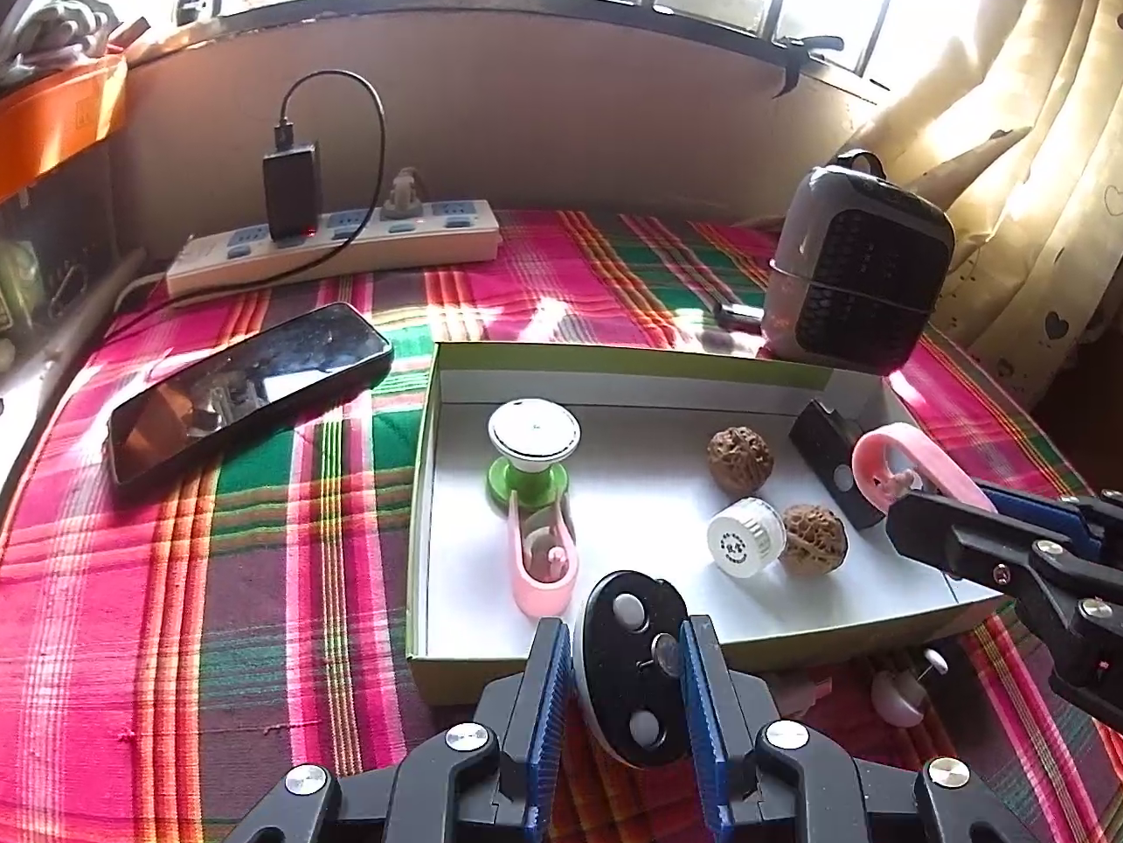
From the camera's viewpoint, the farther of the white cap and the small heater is the small heater.
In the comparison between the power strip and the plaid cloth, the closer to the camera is the plaid cloth.
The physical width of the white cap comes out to 3.0 cm.
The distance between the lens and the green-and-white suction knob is 18.8 cm.
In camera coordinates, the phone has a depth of 21.3 cm.
